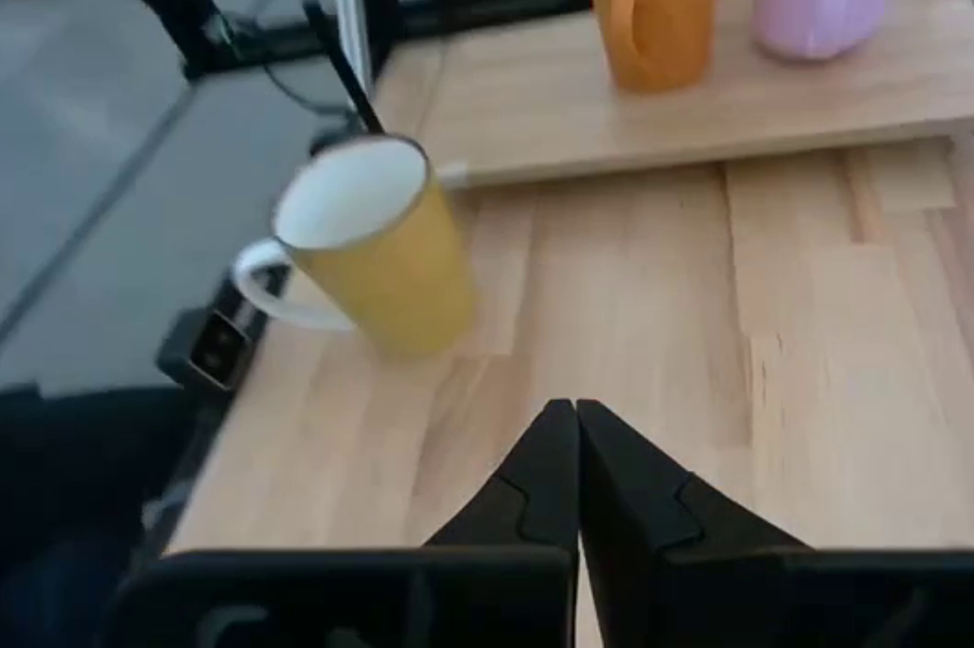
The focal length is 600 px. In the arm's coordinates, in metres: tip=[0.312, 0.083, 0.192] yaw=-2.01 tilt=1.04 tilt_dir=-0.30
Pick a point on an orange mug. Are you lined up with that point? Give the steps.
Orange mug: pixel (656, 30)
Going straight down, the gripper lands at: (655, 640)
Offset right in the picture ≈ 0.050 m
Offset up in the picture ≈ 0.331 m
Picture right, in the arm's axes = (cos(yaw), sin(yaw)) = (cos(-2.01), sin(-2.01)) = (-0.425, -0.905)
Picture up, in the arm's axes = (-sin(yaw), cos(yaw)) = (0.905, -0.425)
Move = offset right × picture right + offset up × picture up = 0.050 × (-0.425, -0.905) + 0.331 × (0.905, -0.425) = (0.278, -0.186) m
Target = tip + move = (0.312, 0.083) + (0.278, -0.186) = (0.590, -0.103) m
Distance to move = √(0.278² + (-0.186)²) = 0.334 m
Lined up (within 0.02 m)? 0.334 ≥ 0.02, so no
